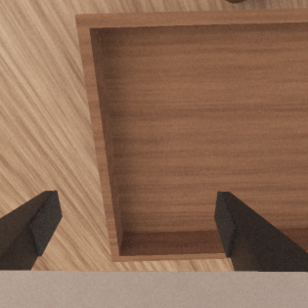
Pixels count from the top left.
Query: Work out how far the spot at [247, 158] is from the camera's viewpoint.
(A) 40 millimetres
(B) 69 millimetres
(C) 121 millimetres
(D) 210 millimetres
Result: D
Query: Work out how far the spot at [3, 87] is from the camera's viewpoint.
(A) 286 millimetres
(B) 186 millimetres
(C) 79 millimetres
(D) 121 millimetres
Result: B
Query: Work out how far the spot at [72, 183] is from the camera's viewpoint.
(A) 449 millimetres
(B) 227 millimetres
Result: B
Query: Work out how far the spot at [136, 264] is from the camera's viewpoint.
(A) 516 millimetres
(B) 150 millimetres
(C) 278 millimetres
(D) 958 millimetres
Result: C
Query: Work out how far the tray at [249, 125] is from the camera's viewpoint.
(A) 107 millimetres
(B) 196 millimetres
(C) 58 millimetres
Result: B
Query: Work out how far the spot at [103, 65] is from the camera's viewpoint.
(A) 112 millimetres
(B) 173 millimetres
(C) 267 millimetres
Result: B
